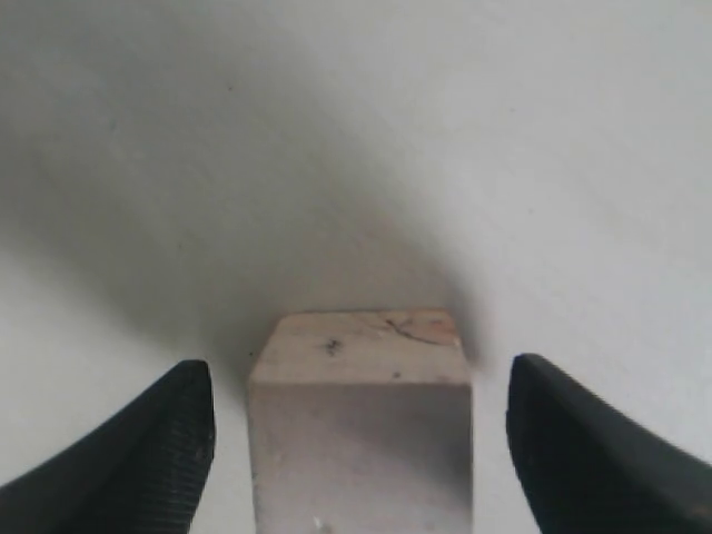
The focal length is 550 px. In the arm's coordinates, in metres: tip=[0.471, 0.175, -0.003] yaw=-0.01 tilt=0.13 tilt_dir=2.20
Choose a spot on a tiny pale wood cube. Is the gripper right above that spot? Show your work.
Tiny pale wood cube: at (361, 417)
Spot straight below the gripper: (361, 400)
Offset right in the picture ≈ 0.001 m
Offset up in the picture ≈ 0.008 m, after correcting for the viewing angle (in raw pixels, the point is below the landing spot)
Picture right, in the arm's axes = (cos(yaw), sin(yaw)) = (cos(-0.01), sin(-0.01)) = (1.000, -0.010)
Picture up, in the arm's axes = (-sin(yaw), cos(yaw)) = (0.010, 1.000)
Move = offset right × picture right + offset up × picture up = 0.001 × (1.000, -0.010) + 0.008 × (0.010, 1.000) = (0.001, 0.008) m
New position = tip + move = (0.471, 0.175) + (0.001, 0.008) = (0.472, 0.183) m
Distance to move = √(0.001² + 0.008²) = 0.008 m
Lined up (within 0.02 m)? 0.008 < 0.02, so yes
